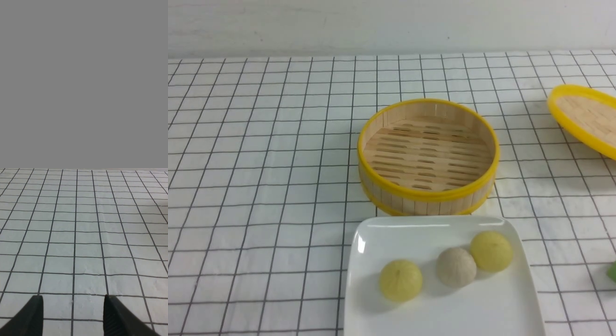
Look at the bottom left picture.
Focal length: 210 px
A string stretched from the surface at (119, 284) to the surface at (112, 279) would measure 1.3cm.
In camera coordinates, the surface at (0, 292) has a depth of 26.5cm.
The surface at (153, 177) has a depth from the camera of 69.9cm.
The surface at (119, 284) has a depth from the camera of 29.6cm.
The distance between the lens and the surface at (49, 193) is 54.4cm.
